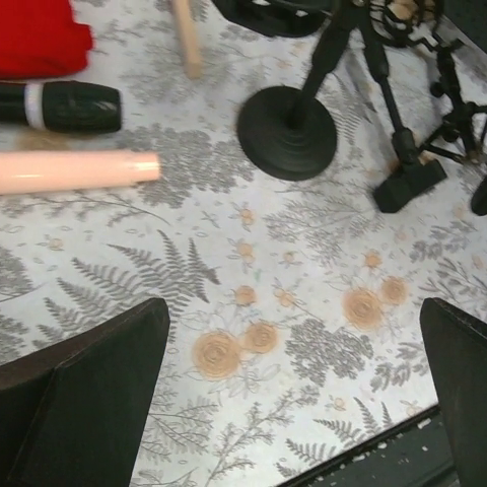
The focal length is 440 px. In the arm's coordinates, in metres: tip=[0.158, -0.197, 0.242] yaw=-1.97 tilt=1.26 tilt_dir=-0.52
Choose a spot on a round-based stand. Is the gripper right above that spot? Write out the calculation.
Round-based stand: at (290, 151)
Spot straight below the gripper: (203, 369)
Offset right in the image ≈ 0.067 m
Offset up in the image ≈ 0.212 m
Image right, in the arm's axes = (cos(yaw), sin(yaw)) = (cos(-1.97), sin(-1.97)) = (-0.389, -0.921)
Image up, in the arm's axes = (-sin(yaw), cos(yaw)) = (0.921, -0.389)
Move = offset right * image right + offset up * image up = 0.067 * (-0.389, -0.921) + 0.212 * (0.921, -0.389) = (0.169, -0.144) m
New position = tip + move = (0.158, -0.197) + (0.169, -0.144) = (0.327, -0.341) m
Distance to move = sqrt(0.169^2 + (-0.144)^2) = 0.222 m
Lined up (within 0.02 m)? 0.222 >= 0.02, so no
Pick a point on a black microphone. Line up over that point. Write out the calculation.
Black microphone: at (69, 107)
Spot straight below the gripper: (203, 369)
Offset right in the image ≈ -0.130 m
Offset up in the image ≈ 0.199 m
Image right, in the arm's axes = (cos(yaw), sin(yaw)) = (cos(-1.97), sin(-1.97)) = (-0.389, -0.921)
Image up, in the arm's axes = (-sin(yaw), cos(yaw)) = (0.921, -0.389)
Move = offset right * image right + offset up * image up = -0.130 * (-0.389, -0.921) + 0.199 * (0.921, -0.389) = (0.234, 0.042) m
New position = tip + move = (0.158, -0.197) + (0.234, 0.042) = (0.392, -0.155) m
Distance to move = sqrt(0.234^2 + 0.042^2) = 0.238 m
Already lined up (within 0.02 m)? 0.238 >= 0.02, so no
